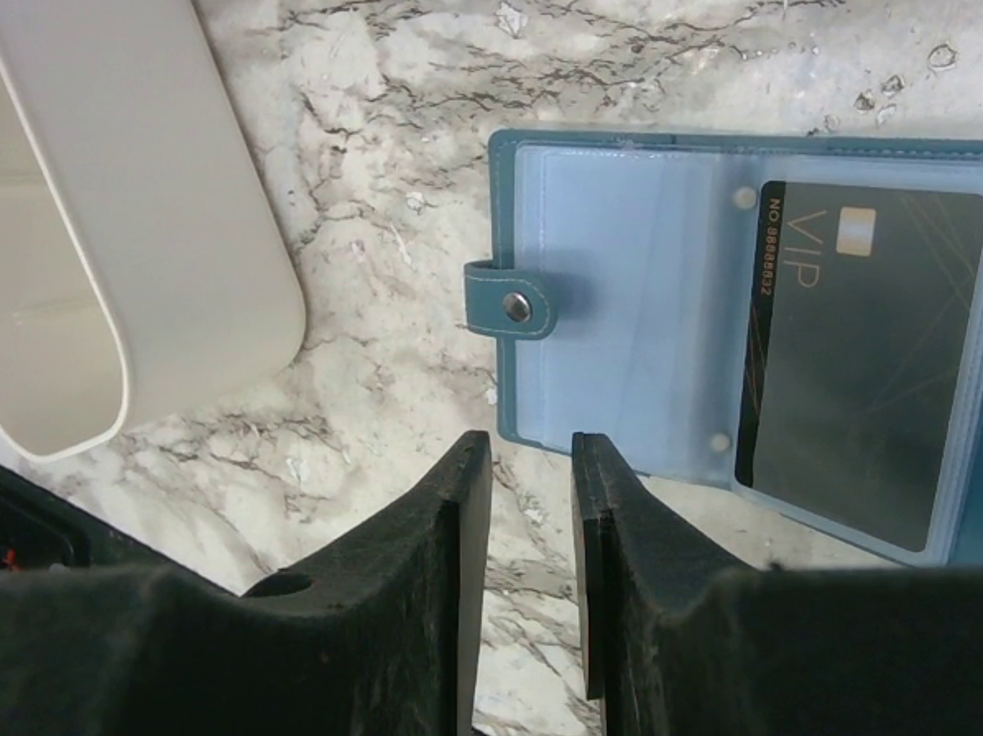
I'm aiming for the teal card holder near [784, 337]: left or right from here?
Right
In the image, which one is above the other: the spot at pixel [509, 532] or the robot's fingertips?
The robot's fingertips
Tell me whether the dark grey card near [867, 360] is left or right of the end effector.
Right
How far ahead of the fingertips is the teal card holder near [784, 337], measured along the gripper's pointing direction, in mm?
40 millimeters
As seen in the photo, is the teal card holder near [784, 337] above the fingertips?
Yes
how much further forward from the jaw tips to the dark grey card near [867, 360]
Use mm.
27 millimeters
